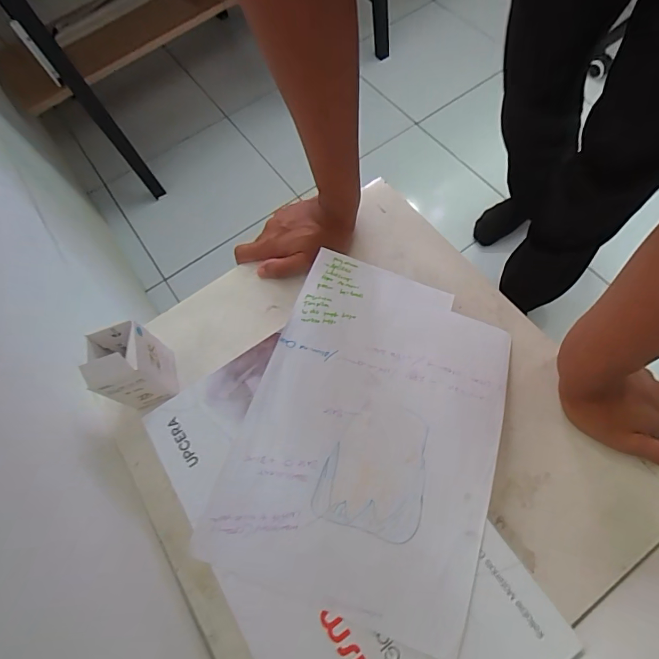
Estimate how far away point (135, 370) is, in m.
0.370
